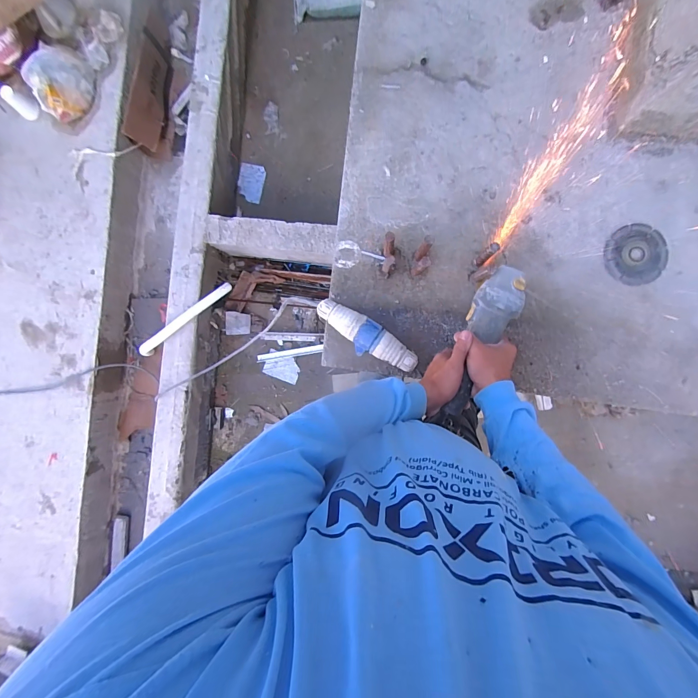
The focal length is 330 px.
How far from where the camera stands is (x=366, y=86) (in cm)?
61.2

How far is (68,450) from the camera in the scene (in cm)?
130.0

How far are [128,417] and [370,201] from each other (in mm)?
1417

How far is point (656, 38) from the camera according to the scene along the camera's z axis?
0.49 m

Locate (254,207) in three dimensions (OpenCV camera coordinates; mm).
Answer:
(-385, -578, 1376)

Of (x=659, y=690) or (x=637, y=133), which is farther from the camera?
(x=637, y=133)

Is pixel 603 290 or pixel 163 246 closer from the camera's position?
pixel 603 290

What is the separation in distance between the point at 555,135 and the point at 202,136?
1.10 metres

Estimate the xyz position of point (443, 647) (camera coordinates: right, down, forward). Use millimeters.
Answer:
(44, 139, 155)

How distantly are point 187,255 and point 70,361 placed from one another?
646 millimetres

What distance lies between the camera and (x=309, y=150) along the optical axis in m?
1.41

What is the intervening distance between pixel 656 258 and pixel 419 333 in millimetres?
419

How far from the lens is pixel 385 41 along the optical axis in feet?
1.97

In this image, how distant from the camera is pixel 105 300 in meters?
1.31

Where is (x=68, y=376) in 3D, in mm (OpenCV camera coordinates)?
(-1084, 107, 1304)

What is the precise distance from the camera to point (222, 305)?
52.74 inches

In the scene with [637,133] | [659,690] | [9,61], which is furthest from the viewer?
[9,61]

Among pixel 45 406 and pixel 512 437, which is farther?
pixel 45 406

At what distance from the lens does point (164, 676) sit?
121mm

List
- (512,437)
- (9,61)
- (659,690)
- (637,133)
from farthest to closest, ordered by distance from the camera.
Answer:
1. (9,61)
2. (637,133)
3. (512,437)
4. (659,690)

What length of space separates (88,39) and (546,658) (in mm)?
1943

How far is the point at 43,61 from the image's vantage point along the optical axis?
3.752ft

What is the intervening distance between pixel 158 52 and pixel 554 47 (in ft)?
4.82
